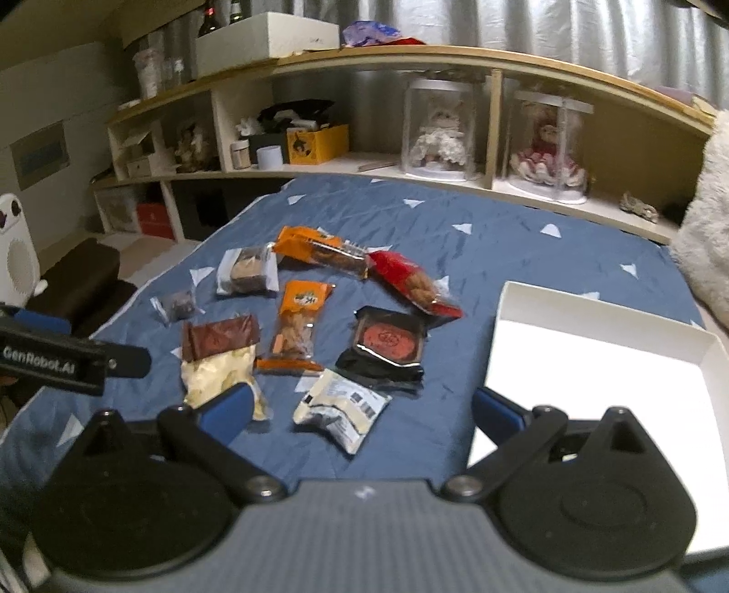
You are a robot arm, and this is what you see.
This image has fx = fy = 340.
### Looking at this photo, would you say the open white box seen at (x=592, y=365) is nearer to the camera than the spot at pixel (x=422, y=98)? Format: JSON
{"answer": true}

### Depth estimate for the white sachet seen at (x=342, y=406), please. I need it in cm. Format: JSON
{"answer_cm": 27}

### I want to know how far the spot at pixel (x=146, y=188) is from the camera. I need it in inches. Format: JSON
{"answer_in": 45}

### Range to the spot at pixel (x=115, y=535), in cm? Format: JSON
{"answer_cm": 3}

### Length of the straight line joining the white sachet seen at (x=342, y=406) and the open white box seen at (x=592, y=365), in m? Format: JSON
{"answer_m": 0.27}

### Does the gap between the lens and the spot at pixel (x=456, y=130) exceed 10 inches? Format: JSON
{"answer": true}

